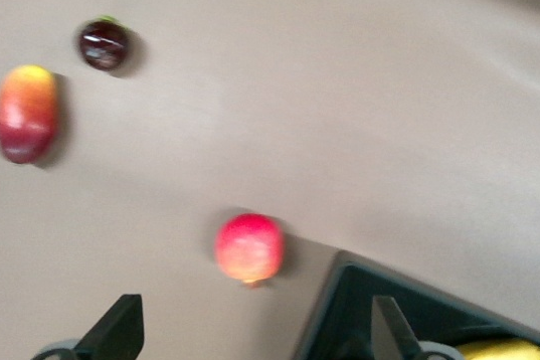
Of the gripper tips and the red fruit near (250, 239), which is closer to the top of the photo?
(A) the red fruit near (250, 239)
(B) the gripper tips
A

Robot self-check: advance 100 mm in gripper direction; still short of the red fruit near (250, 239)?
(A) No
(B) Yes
B

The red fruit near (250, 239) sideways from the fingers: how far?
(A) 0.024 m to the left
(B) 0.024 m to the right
A

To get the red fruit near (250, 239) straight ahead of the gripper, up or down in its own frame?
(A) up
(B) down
B

